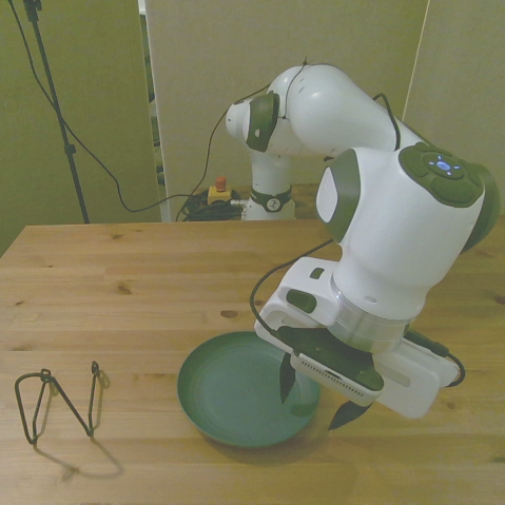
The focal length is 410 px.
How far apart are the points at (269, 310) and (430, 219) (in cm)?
20.0
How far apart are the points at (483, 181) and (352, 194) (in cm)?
9.9
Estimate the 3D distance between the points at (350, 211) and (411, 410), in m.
0.217
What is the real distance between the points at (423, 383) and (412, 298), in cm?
10.2
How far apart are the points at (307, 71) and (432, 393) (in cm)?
47.1
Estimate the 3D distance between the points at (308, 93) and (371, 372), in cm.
38.4
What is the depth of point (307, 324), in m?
0.442
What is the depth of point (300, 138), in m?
0.607
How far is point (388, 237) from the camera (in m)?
0.325
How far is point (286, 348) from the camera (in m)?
0.481
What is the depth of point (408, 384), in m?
0.407
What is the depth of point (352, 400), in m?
0.461
